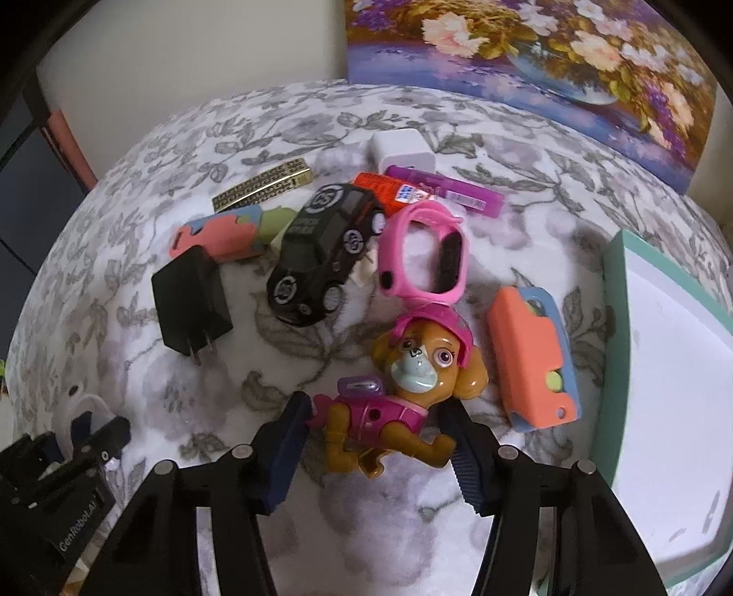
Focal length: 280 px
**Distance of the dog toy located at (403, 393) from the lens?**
Roughly 9.5 cm

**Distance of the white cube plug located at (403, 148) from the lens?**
Roughly 17.3 cm

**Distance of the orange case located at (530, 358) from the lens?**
Roughly 11.0 cm

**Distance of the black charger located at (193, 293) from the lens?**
Roughly 12.9 cm

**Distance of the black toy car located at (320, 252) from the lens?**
Roughly 10.8 cm

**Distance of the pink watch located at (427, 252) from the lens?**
Roughly 16.1 cm

